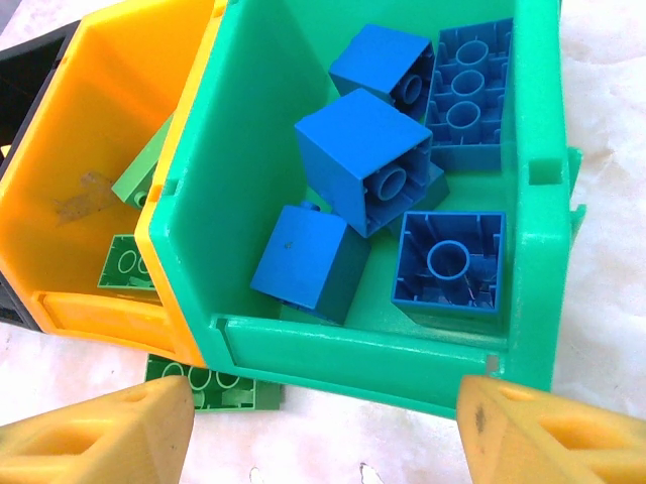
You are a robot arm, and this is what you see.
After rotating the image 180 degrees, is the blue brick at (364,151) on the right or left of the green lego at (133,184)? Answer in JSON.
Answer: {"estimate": "left"}
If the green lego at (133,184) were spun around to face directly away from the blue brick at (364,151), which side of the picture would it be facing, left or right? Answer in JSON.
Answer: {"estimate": "left"}
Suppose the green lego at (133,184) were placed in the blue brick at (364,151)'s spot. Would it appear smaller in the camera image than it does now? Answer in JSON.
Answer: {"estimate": "no"}
